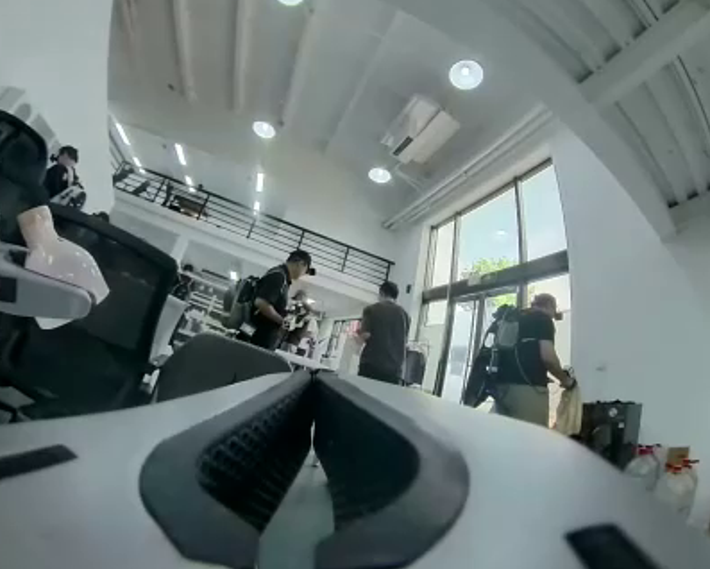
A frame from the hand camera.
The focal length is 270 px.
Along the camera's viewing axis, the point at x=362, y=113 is 5.1 metres out.
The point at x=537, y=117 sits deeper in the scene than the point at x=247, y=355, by 2.7 metres.
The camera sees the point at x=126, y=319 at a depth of 0.6 metres.
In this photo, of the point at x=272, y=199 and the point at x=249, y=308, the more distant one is the point at x=272, y=199.
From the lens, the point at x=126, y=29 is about 3.0 metres away.
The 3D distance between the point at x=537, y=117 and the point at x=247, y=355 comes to 5.0 metres.
